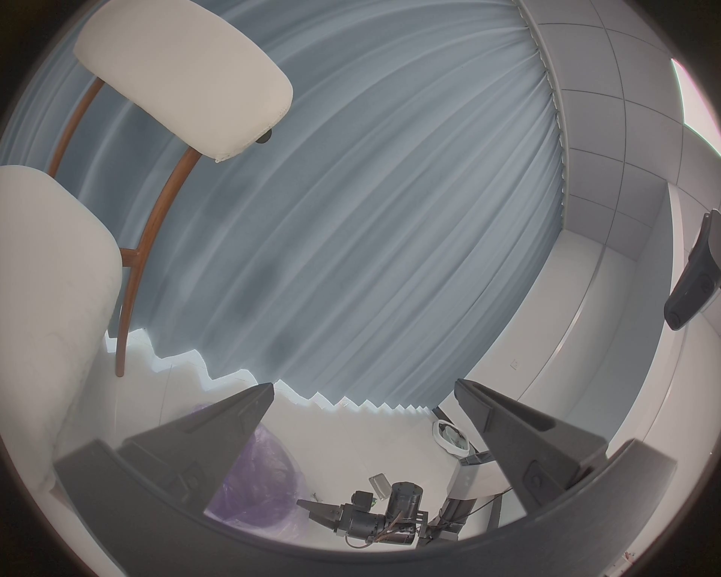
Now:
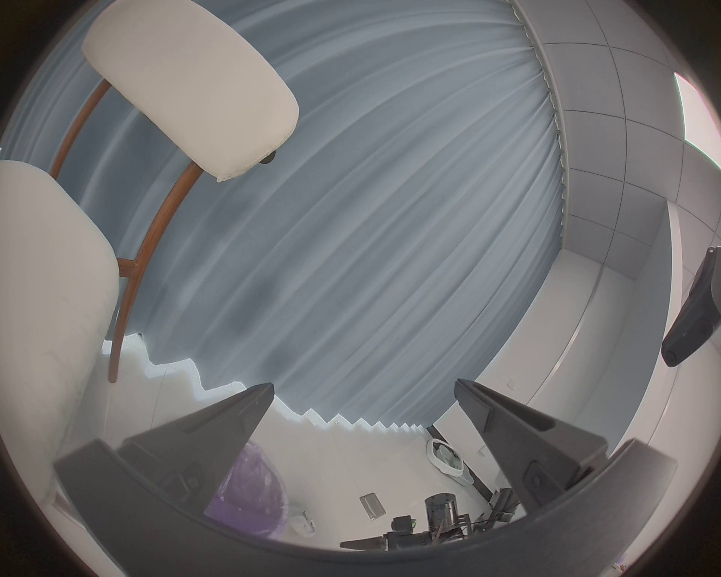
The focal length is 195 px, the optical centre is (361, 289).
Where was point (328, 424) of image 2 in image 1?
[335, 406]
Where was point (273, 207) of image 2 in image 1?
[271, 190]
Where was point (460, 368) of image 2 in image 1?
[463, 349]
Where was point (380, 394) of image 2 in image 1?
[386, 376]
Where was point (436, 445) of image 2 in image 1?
[442, 426]
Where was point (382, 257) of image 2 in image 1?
[382, 237]
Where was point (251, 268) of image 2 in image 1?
[251, 253]
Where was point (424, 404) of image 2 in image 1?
[429, 385]
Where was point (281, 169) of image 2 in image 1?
[277, 152]
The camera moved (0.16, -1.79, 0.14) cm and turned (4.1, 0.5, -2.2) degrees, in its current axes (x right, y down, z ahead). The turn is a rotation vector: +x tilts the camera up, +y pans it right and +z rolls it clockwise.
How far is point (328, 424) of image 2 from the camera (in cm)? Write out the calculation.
Same point in image 1: (335, 406)
Lens distortion: too large to triangulate
Estimated depth ≈ 90.5 cm
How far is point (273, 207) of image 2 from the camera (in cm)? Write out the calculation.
Same point in image 1: (271, 190)
Lens distortion: too large to triangulate
Estimated depth ≈ 41.4 cm
